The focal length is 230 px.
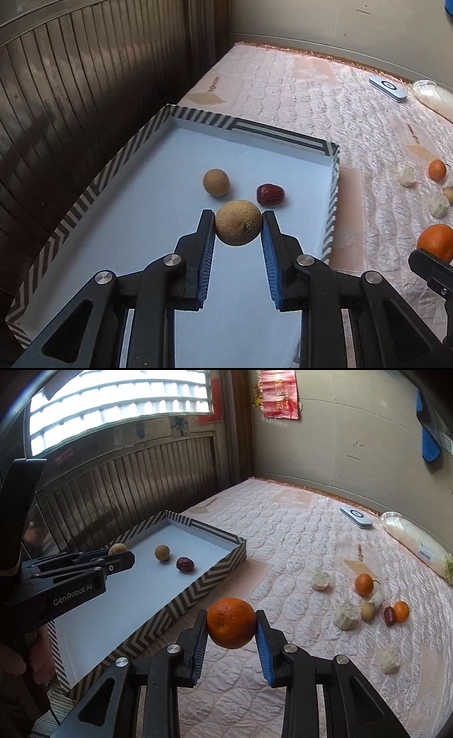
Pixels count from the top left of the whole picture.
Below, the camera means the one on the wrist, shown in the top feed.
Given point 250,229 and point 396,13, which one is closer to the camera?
point 250,229

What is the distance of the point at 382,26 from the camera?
0.50 m

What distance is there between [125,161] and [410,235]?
0.34 meters

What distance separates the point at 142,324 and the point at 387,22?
91.7cm

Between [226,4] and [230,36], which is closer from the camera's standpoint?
[226,4]

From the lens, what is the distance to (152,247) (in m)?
0.20

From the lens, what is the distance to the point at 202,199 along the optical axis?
0.761 ft

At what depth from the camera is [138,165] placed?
0.855ft

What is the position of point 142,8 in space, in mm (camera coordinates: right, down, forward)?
(-170, -337, 325)

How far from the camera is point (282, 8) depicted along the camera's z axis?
0.58 metres

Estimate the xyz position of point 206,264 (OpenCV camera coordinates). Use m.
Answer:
(-0.008, 0.034, 0.091)

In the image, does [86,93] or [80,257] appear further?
[86,93]

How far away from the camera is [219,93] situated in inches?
14.73

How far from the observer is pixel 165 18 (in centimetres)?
40.7

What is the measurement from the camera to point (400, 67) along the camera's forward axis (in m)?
0.57

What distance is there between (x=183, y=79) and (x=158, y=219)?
1.629 ft

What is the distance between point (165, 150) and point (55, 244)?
0.571 ft
